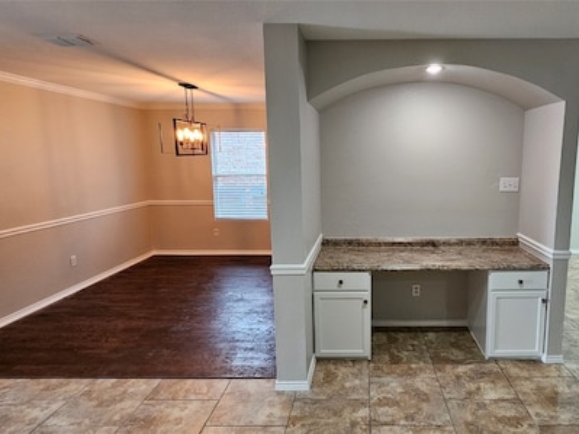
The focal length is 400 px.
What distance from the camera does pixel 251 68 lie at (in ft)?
12.4

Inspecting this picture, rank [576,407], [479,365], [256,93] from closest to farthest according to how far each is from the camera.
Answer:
[576,407] → [479,365] → [256,93]

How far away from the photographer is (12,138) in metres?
4.53

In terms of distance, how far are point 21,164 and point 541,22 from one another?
490 centimetres

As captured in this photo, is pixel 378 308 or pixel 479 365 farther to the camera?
pixel 378 308

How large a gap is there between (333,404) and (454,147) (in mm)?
2343

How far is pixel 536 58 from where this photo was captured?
8.57ft

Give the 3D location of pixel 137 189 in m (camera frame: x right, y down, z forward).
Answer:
(-2.29, -0.43, 6.73)

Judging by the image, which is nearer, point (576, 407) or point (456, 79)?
point (576, 407)

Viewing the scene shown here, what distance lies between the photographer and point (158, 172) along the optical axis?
6947 mm

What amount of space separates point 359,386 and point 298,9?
8.07ft

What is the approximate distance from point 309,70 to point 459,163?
158 cm

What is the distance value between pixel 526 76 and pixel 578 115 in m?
0.46

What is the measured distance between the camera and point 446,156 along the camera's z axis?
344cm

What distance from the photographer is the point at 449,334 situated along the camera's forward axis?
11.6 feet

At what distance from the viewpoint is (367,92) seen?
11.3ft

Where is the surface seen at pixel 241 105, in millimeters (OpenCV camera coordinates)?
(-698, -1737, 6472)

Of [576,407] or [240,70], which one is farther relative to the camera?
[240,70]

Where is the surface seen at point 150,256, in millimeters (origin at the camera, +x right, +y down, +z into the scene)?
(-2202, 641, 7051)

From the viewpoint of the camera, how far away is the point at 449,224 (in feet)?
11.6

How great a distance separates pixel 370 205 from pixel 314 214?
664mm

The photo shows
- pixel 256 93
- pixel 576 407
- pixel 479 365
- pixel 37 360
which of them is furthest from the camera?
pixel 256 93

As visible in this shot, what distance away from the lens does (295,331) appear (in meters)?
2.81
